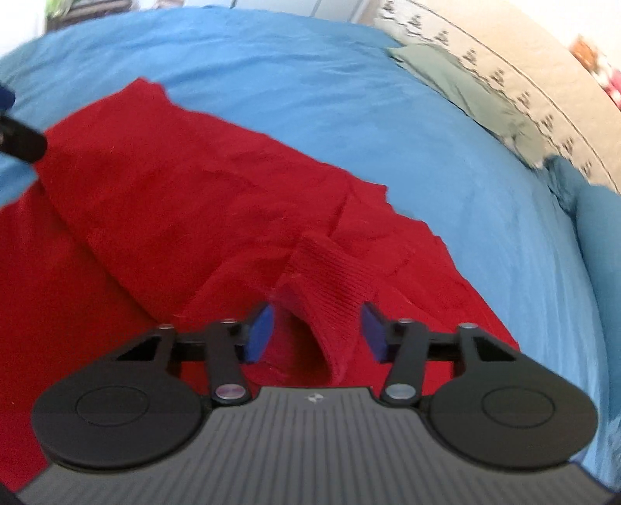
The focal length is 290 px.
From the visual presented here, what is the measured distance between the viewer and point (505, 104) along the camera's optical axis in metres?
0.88

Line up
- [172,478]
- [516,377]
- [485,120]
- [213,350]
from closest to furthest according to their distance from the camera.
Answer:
[172,478]
[516,377]
[213,350]
[485,120]

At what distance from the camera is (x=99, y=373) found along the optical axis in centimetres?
5.4

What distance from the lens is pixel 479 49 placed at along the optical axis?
33.16 inches

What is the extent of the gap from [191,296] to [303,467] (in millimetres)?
133

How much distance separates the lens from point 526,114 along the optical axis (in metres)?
0.87

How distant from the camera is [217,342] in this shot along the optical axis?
0.08 m

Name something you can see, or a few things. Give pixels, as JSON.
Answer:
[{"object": "ribbed sleeve cuff", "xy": [330, 272]}]

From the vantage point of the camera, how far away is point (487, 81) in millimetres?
895

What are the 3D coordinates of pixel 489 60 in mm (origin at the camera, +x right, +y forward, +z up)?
(724, 845, 818)

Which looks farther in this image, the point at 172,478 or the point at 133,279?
the point at 133,279

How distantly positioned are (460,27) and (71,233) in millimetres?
1417

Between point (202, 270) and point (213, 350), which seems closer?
point (213, 350)

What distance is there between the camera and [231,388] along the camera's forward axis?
0.06 metres

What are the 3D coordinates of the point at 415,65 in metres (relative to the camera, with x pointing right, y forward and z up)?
(0.349, 0.814, 0.670)

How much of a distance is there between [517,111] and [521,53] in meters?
0.28

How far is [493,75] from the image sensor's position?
869 millimetres
